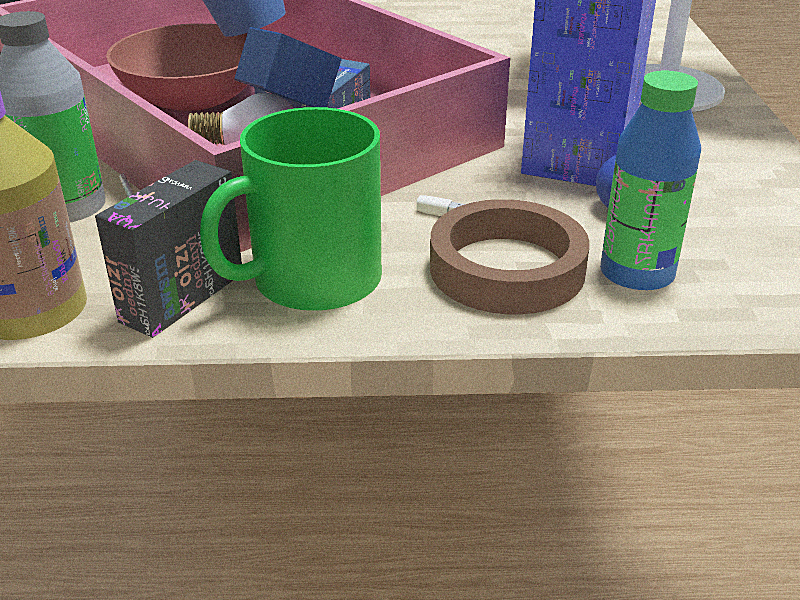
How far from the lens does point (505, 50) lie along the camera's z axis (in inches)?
36.73

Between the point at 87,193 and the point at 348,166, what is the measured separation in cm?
23.3

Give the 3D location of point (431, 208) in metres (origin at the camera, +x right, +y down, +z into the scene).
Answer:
(0.022, -0.065, 0.655)

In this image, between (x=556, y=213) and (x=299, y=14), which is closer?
(x=556, y=213)

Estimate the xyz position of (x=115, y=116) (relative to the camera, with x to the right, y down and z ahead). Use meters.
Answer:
(-0.207, -0.134, 0.675)

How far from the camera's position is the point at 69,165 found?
63.1 centimetres

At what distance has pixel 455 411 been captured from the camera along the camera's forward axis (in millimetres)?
1622

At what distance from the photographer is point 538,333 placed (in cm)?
54.6

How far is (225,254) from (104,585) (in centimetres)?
91.8

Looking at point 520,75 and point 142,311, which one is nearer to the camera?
point 142,311

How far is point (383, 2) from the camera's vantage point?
1061 millimetres

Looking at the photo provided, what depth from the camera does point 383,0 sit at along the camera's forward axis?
1.067 meters

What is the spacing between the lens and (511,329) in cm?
54.9

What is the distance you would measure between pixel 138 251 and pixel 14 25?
19.3cm

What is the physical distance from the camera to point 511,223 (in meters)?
0.626

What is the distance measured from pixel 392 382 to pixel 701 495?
1.072 m

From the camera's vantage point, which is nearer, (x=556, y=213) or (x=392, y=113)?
(x=556, y=213)

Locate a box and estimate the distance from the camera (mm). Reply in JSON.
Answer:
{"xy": [165, 248], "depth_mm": 527}

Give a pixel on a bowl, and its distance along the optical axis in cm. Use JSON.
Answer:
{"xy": [179, 60], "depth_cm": 85.6}
